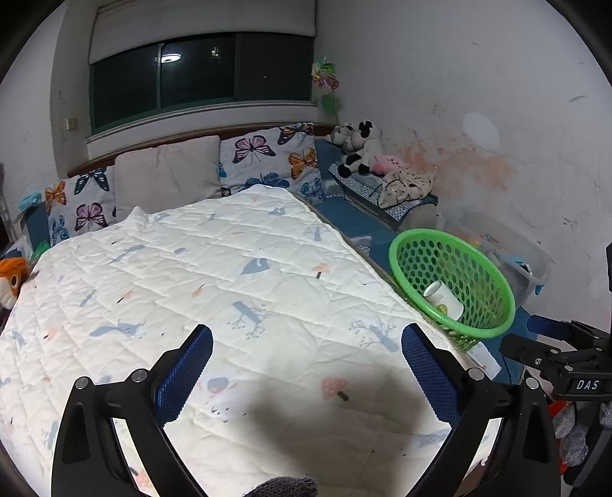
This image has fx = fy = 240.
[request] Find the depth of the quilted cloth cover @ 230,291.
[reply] 12.2 inches
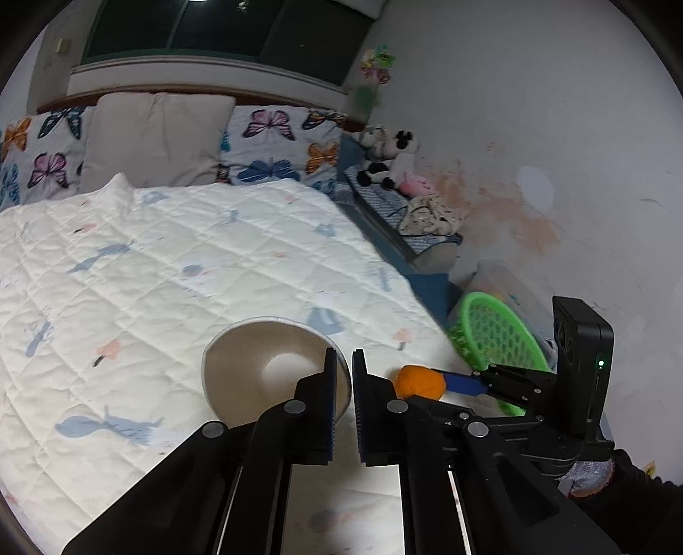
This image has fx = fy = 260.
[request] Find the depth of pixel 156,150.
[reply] 26.1 inches
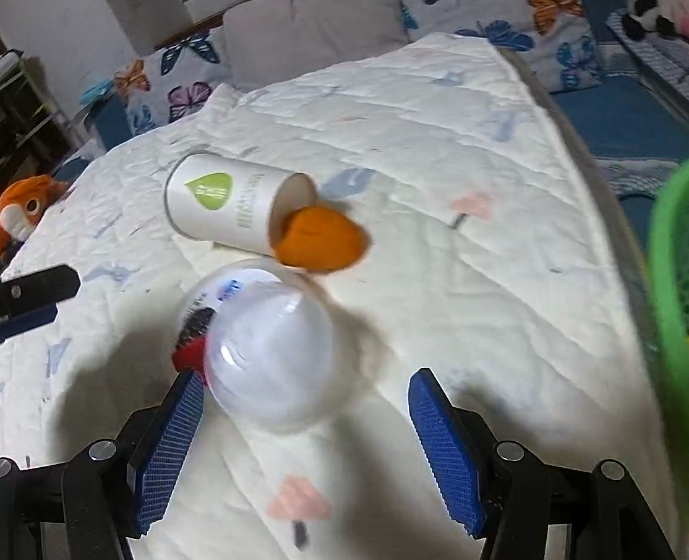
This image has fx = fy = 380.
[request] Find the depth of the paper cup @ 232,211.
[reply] 8.3 inches
